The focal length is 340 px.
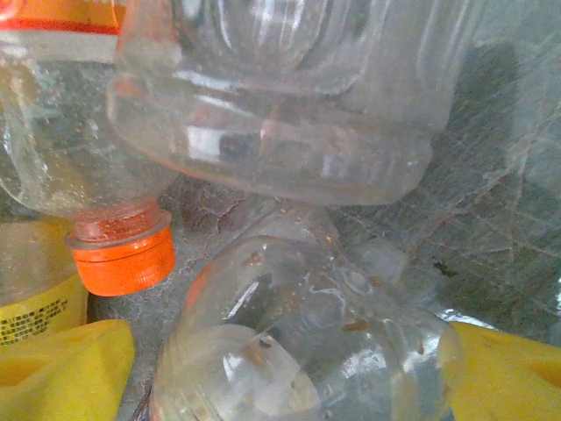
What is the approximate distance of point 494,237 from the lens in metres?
0.093

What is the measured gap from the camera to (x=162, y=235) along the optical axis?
4.30 inches

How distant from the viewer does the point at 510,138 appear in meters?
0.085

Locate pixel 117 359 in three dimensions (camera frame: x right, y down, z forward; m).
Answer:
(-0.042, 0.038, 0.086)

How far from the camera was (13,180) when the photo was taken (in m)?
0.094

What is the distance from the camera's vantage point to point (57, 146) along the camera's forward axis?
0.277ft

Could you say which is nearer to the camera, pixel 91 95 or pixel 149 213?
pixel 91 95

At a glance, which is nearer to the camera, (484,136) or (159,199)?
(484,136)

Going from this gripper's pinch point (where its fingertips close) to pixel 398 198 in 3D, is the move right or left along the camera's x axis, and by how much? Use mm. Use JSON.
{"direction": "right", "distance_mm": 33}

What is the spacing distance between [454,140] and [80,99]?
0.305 ft

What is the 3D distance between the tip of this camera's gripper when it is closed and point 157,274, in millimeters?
46

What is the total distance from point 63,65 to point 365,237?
9.1 cm

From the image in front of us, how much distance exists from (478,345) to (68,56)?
11.0 cm

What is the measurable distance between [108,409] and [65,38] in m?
0.086

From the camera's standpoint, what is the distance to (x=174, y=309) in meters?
0.154

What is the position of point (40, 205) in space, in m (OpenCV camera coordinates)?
(-0.068, -0.001, 0.095)

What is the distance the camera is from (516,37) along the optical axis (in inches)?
3.12

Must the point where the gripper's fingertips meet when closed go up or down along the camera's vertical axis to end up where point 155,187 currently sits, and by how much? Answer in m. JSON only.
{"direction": "up", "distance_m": 0.041}

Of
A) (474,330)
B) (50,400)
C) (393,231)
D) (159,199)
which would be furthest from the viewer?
(159,199)

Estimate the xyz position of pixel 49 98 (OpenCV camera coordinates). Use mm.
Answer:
(-53, -25, 77)

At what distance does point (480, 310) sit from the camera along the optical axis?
0.100 m

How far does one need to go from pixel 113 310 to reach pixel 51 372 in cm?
11.8

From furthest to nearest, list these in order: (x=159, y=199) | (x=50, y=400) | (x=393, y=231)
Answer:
(x=159, y=199)
(x=393, y=231)
(x=50, y=400)

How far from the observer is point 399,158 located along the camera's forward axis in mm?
97

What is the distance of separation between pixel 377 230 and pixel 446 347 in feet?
0.121

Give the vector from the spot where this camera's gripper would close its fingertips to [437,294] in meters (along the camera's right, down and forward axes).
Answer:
(0.047, -0.009, 0.011)

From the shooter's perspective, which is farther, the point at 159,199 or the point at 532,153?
the point at 159,199
